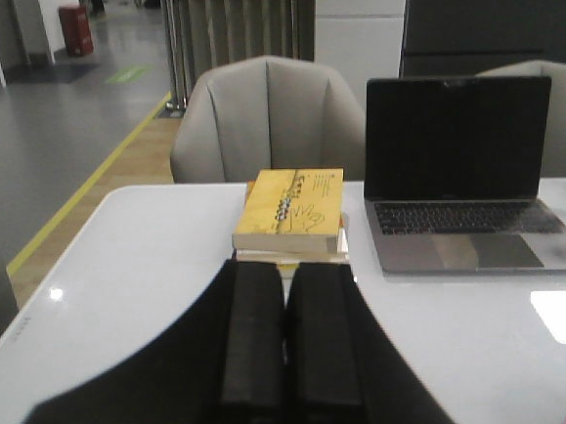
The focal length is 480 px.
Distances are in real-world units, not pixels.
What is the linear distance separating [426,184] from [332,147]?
1.140 feet

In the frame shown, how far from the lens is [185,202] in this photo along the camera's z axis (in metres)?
0.873

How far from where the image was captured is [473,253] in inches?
27.13

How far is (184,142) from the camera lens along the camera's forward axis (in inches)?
41.98

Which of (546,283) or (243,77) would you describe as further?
(243,77)

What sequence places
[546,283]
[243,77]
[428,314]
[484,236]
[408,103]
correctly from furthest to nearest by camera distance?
[243,77]
[408,103]
[484,236]
[546,283]
[428,314]

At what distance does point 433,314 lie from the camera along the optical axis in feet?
1.957

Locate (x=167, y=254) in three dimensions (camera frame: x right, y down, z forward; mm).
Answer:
(-173, 64, 729)

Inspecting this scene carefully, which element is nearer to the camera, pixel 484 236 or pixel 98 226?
pixel 484 236

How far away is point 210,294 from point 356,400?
4.0cm

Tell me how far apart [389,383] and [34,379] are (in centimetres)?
55.2

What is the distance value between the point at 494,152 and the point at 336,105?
41.4 cm

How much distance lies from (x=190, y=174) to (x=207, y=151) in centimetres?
7.4

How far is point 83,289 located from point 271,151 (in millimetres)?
643

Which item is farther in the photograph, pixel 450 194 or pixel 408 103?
pixel 450 194

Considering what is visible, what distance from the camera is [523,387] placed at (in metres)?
0.497

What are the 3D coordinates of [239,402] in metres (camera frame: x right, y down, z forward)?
(-0.006, 0.029, 0.074)

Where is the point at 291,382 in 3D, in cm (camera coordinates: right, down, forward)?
(0.1, 2.7, 7.9)

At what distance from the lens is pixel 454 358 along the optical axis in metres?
0.534

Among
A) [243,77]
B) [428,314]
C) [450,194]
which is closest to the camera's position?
[428,314]

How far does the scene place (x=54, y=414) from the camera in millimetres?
63

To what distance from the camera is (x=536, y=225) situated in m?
0.753

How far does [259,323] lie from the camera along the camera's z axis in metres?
0.092
